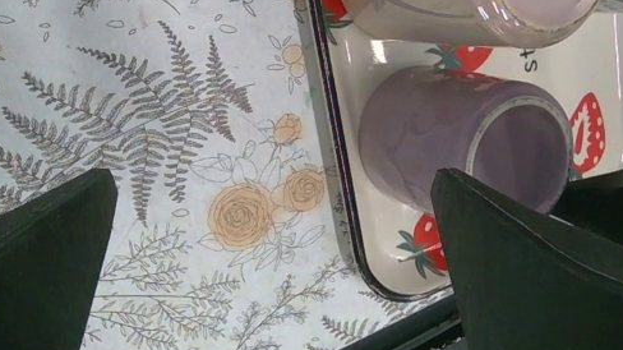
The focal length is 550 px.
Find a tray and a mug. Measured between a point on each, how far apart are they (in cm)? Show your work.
Tray: at (591, 69), depth ≈ 40.3 cm
Mug: at (471, 123), depth ≈ 27.0 cm
Gap in the image plane ≈ 13.9 cm
Depth gap = 40.3 − 27.0 = 13.3 cm
Straight-line distance = √(gap in the image plane² + depth gap²) = √(13.9² + 13.3²) = 19.2 cm
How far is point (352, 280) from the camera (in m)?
0.355
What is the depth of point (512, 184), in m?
0.290
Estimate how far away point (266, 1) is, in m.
0.310
